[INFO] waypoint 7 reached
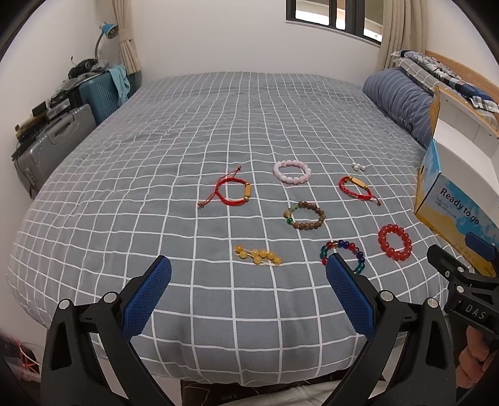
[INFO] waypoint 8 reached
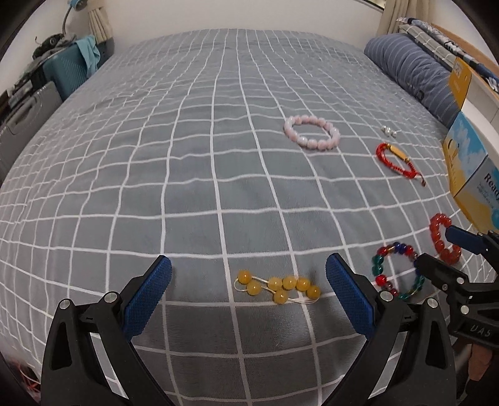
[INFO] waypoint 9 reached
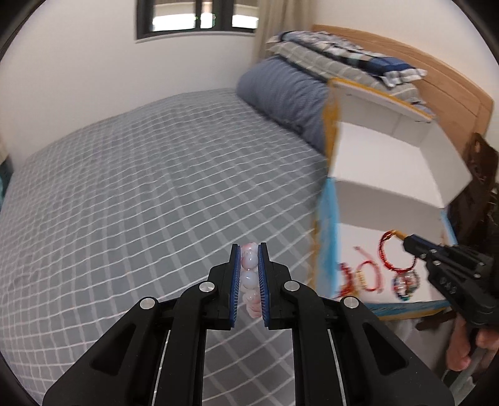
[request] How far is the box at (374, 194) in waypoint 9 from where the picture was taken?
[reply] The box at (374, 194) in waypoint 9 sits about 0.326 metres away.
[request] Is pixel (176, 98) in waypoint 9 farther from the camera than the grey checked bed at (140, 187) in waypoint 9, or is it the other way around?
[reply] Farther: pixel (176, 98) in waypoint 9
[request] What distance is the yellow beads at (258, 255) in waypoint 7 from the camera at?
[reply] It's roughly 0.239 metres from the lens.
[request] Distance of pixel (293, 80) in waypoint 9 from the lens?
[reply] The depth is 0.642 metres.
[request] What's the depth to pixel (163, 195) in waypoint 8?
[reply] I'd estimate 0.163 metres.
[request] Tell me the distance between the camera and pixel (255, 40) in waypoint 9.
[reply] Roughly 0.824 metres.
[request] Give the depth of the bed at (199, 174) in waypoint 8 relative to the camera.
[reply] About 0.177 metres.
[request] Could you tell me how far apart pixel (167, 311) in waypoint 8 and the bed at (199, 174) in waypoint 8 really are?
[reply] ~0.123 metres
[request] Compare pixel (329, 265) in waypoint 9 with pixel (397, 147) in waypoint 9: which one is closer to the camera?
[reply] The closer one is pixel (329, 265) in waypoint 9.
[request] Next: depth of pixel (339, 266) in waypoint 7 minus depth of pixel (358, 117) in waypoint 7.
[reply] Just about -0.598 metres.
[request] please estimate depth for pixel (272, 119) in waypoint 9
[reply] Estimated at 0.850 metres.
